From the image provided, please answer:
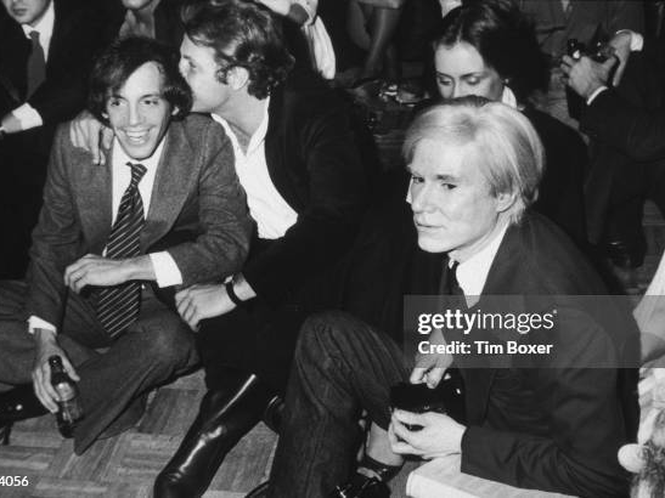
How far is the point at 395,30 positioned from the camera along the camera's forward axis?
4334 mm

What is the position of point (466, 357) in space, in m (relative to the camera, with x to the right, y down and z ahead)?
(0.29, 0.24, 1.82)

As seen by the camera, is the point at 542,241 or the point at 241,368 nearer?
the point at 542,241

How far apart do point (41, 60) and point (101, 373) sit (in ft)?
5.47

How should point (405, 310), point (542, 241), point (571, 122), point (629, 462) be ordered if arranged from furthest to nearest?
point (571, 122) → point (405, 310) → point (542, 241) → point (629, 462)

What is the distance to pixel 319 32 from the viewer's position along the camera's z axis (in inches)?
142

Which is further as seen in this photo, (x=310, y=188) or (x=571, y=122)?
(x=571, y=122)

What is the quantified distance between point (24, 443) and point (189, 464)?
0.59m

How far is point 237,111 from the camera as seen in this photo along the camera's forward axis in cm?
255

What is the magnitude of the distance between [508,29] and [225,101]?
927 mm

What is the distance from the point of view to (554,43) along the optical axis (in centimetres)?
374

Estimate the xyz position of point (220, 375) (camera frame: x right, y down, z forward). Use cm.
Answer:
(-33, 38, 251)

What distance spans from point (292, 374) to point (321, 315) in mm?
162

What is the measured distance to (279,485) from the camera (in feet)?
6.44

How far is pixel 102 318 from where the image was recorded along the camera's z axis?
2603 millimetres

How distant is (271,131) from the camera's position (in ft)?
8.20

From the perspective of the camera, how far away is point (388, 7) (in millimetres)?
4217

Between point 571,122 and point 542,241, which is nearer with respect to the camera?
point 542,241

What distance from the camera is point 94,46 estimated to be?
3488 mm

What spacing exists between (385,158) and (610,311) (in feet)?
5.40

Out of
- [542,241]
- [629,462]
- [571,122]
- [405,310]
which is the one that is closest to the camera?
[629,462]

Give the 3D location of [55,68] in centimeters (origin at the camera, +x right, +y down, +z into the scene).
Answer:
(-115, -75, 349)

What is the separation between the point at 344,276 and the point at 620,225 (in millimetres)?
1434
